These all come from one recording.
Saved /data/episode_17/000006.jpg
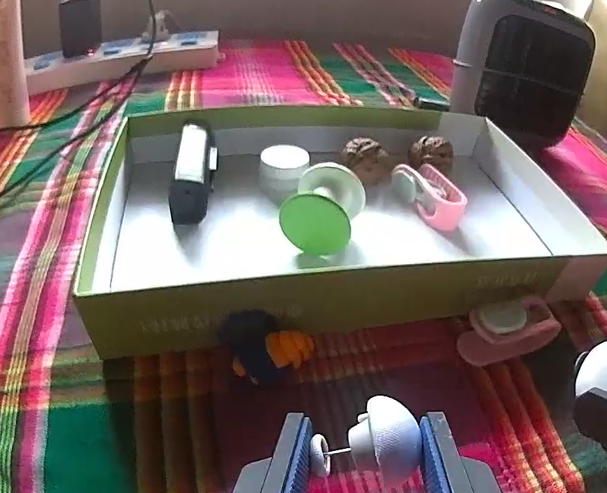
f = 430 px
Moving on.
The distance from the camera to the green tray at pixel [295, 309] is 6.1 inches.
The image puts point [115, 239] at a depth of 7.7 inches.
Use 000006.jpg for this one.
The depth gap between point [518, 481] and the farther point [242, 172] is 5.0 inches.
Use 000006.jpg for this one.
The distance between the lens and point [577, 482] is 4.7 inches.
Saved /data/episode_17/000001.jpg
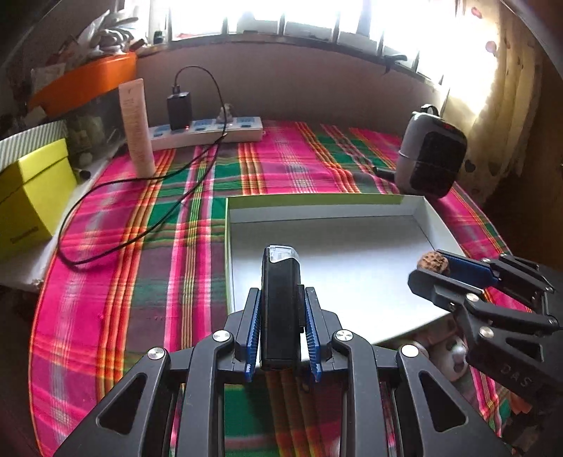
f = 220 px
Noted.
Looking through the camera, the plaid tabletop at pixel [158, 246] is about 7.5 inches away.
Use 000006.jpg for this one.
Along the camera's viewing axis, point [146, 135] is 9.6 inches out.
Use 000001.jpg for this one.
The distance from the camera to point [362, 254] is 8.1 inches.
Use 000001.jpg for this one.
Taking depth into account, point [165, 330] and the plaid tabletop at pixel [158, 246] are 3.4 inches apart.
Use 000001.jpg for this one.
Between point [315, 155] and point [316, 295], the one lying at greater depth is point [315, 155].
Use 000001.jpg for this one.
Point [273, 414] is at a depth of 4.3 inches.
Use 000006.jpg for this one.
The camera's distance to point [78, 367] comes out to 5.8 inches.
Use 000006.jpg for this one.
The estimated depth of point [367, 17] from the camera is 22.6 inches.
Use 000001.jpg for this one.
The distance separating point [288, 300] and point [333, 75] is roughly 22.3 inches.
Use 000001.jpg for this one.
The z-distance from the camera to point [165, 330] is 5.5 inches.
